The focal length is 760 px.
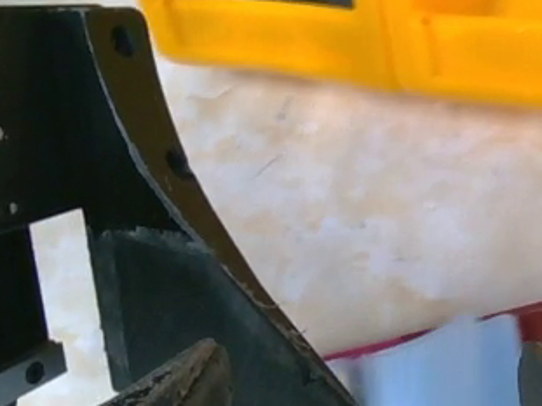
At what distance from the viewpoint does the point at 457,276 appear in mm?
258

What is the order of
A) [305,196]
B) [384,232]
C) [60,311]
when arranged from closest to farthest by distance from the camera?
[384,232] → [305,196] → [60,311]

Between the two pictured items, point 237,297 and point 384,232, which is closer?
point 237,297

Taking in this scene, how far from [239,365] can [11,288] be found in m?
0.066

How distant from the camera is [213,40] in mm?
311

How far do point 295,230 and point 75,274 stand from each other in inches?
4.90

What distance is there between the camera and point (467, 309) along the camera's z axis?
253mm

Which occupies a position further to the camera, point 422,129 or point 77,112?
point 422,129

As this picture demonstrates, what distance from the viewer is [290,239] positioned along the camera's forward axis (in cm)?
30.6

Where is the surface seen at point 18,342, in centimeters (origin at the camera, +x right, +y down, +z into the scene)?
(-6.5, 3.7, 20.7)

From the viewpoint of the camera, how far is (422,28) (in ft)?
0.781

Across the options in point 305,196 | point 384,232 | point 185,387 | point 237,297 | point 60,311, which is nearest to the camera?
point 185,387

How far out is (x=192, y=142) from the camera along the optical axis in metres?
0.353

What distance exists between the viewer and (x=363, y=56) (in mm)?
262

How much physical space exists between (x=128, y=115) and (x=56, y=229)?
218 millimetres

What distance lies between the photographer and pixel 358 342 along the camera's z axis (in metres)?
0.274

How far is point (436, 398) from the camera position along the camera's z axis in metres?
0.243

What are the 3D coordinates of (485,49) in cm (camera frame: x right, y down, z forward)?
(6.6, -4.8, 22.9)

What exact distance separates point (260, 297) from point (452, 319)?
105 mm

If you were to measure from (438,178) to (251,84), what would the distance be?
10.6 centimetres

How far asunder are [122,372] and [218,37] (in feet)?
0.501

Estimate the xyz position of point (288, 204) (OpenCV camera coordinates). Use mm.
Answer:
(8, 1, 311)
